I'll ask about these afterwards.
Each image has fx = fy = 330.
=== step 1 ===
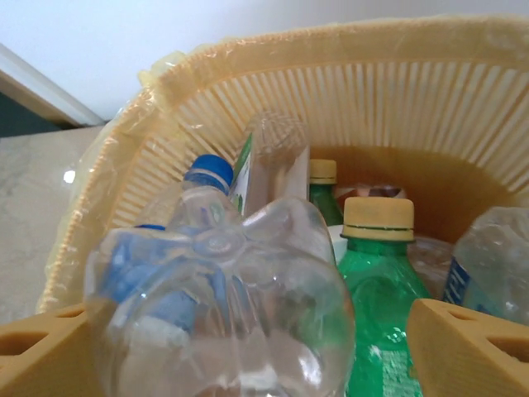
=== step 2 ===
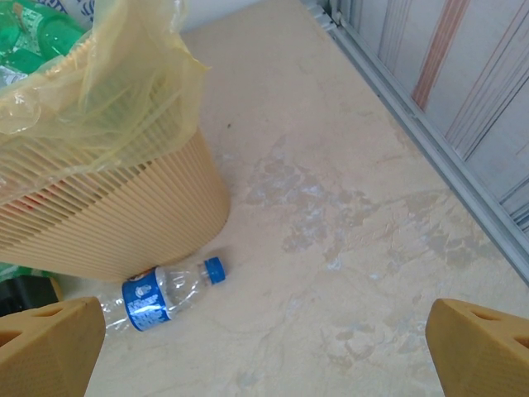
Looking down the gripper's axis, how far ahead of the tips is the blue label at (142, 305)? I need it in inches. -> 7.7 inches
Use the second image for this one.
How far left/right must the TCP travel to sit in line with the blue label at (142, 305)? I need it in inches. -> left 5.4 inches
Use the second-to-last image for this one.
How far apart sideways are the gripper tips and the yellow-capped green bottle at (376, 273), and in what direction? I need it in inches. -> right 1.9 inches
